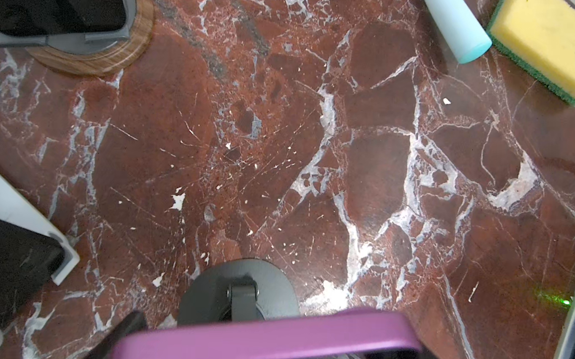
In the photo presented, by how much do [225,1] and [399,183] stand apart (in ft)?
0.65

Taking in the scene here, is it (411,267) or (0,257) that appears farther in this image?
(411,267)

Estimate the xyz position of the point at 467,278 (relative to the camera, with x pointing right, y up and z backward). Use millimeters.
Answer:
(143, -74, -247)

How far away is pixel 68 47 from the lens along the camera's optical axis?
176 mm

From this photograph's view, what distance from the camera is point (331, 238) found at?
0.724 ft

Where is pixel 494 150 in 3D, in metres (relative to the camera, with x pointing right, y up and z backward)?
(0.184, 0.025, -0.273)

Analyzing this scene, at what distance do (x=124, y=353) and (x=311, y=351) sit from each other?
0.04m

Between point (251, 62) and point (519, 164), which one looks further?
point (519, 164)

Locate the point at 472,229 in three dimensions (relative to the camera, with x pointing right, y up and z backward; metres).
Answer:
(0.153, -0.038, -0.255)

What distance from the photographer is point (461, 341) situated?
238 mm

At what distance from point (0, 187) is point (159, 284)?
0.11m

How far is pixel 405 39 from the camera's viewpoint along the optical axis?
264 millimetres

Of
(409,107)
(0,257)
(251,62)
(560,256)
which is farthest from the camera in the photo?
(560,256)

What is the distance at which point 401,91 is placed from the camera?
0.838ft

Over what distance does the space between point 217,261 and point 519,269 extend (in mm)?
251

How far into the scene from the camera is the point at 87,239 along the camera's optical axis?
0.573ft

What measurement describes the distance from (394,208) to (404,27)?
0.16 metres

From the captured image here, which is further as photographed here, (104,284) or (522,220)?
(522,220)

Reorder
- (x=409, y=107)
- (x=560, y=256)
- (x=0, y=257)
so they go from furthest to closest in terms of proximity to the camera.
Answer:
(x=560, y=256)
(x=409, y=107)
(x=0, y=257)

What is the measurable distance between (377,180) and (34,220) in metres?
0.24

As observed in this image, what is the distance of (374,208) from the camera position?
0.23 metres

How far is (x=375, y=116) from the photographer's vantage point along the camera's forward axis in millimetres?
245

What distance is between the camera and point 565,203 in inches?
11.25
